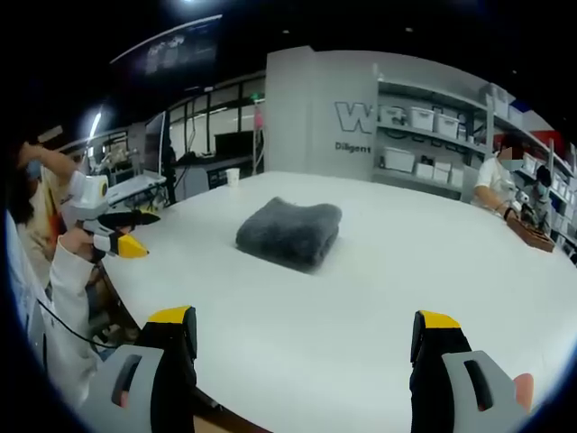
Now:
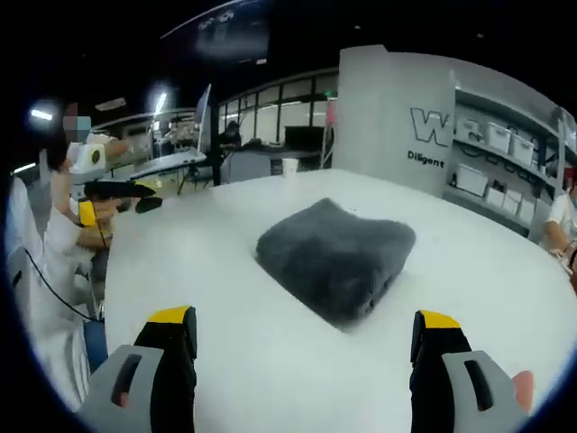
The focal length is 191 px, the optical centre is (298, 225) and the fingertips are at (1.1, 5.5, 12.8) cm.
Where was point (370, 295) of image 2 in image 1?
[319, 247]
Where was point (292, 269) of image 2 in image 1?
[267, 244]
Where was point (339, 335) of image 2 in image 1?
[306, 275]
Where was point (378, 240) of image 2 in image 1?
[315, 216]
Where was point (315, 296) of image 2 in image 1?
[285, 257]
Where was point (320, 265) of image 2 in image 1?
[284, 237]
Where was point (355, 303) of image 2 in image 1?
[311, 254]
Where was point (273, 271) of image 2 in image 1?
[253, 251]
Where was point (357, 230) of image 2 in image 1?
[300, 213]
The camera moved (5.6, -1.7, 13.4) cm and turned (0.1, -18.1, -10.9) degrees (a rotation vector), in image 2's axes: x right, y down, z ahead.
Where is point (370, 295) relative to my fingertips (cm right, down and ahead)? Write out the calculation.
Match in image 1: (319, 247)
Lens distortion: too large to triangulate
Estimated depth ≈ 17.7 cm
Right of the camera ≈ 7.4 cm
Down from the camera ≈ 7.2 cm
Offset = (right, down, depth) - fingertips = (7.4, 7.2, 17.7) - (1.1, 5.5, 12.8) = (6.3, 1.7, 4.9) cm
Between the fingers? no
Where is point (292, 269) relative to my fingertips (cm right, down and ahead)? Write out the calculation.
Match in image 1: (267, 244)
Lens distortion: small
Without the rotation = (267, 244) rotated by (-0.1, 18.1, 10.9) degrees = (324, 244)
Parallax in x = 324 - 292 = 32 px
Pixels from centre = 324 - 298 = 26 px
Depth = (focal length · move right - pixels from centre · move ahead) / parallax = (191 · 5.6 - 26 · 13.4) / 32 = (1069.6 - 348.4) / 32 = 721.2 / 32 = 22.5 cm
Right of the camera = (x - centre x) · depth / focal length = (292 - 298) · 22.5 / 191 = -0.7 cm
Down from the camera = (y - centre y) · depth / focal length = (269 - 225) · 22.5 / 191 = 5.2 cm
Offset = (right, down, depth) - fingertips = (-0.7, 5.2, 22.5) - (1.1, 5.5, 12.8) = (-1.8, -0.3, 9.7) cm
Between the fingers? no
